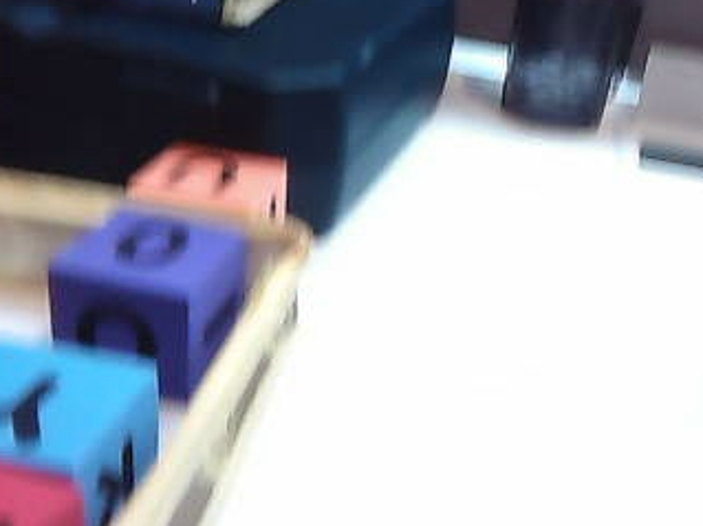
- how much further back is the point at <380, 20> compared to the point at <166, 278>
Roughly is fine. Tell me briefly.
- Around 18 cm deeper.
- Which is the more faraway one, the point at <649, 240> or the point at <210, 309>? Tell me briefly.
- It would be the point at <649, 240>.
- Of the two, the point at <596, 274> and the point at <664, 485>, which one is farther back? Tell me briefly.
- I think the point at <596, 274>.
- At what distance from the camera does the point at <523, 148> appear? Roughly is fine. Tell me briefly.
- I'd estimate 63 cm.
- How far is the point at <596, 274> located from the point at <523, 148>? Roughly is fine. Tell me briefly.
- roughly 16 cm
